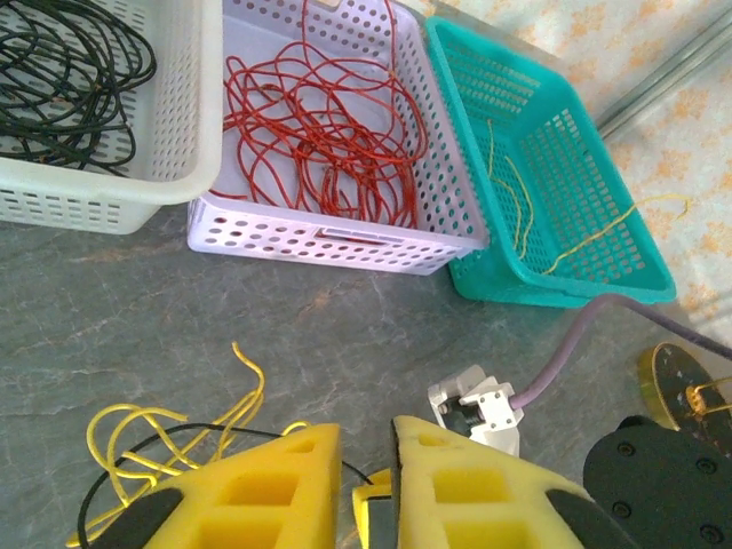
viewer distance to pixel (445, 456) = 7.3 centimetres.
camera range to pixel (389, 520) = 26.3 centimetres.
closest between pixel (722, 311) and pixel (302, 491) = Pixel (302, 491).
camera-nearest of pixel (671, 459) and pixel (681, 279) = Pixel (671, 459).
